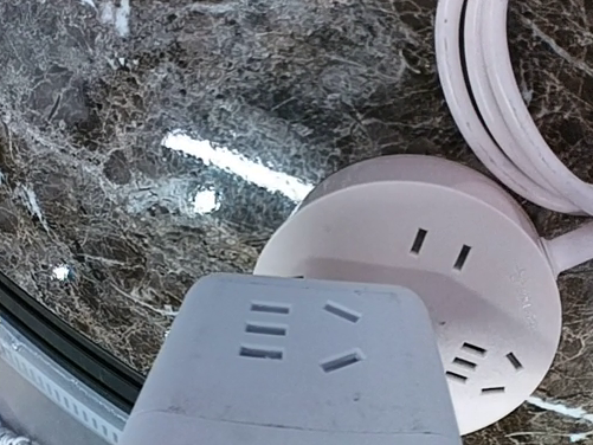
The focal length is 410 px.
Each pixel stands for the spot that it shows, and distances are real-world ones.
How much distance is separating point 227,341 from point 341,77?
89 mm

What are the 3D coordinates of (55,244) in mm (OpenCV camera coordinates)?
(-139, 11, 206)

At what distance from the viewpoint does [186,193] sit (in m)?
0.16

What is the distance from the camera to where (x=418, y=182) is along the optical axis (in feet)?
0.30

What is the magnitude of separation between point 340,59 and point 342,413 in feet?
0.33

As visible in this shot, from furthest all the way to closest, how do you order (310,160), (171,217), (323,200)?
(171,217)
(310,160)
(323,200)

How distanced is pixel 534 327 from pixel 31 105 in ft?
0.77

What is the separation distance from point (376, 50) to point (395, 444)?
106 millimetres

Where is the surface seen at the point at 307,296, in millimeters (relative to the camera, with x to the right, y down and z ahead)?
(2, 15, 84)

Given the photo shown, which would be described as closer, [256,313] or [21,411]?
[256,313]

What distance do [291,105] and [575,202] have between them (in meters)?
0.09

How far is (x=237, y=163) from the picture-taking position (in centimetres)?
14.7

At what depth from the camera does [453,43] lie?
9.7 centimetres

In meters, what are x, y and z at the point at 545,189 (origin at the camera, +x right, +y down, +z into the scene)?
(0.073, -0.010, 0.104)

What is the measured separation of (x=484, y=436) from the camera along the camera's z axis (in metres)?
0.16

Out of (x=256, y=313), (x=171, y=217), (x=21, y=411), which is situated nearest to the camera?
(x=256, y=313)

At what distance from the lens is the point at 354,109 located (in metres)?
0.12

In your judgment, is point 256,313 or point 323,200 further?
point 323,200

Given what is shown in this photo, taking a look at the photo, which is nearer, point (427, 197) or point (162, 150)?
point (427, 197)

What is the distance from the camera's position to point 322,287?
0.283 ft

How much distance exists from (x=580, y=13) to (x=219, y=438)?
13.7cm

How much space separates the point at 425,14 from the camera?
0.11m

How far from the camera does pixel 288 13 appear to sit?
119mm
